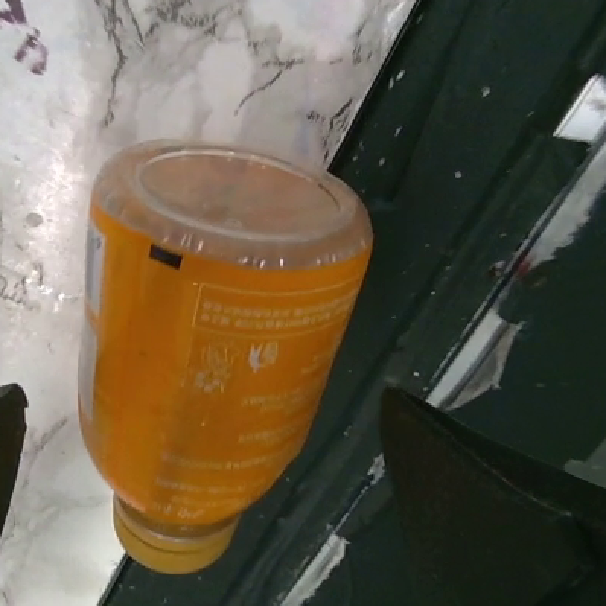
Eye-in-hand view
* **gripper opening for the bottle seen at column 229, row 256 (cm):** 5.7
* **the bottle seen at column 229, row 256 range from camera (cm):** 10.8
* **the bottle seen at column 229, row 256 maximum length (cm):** 12.0
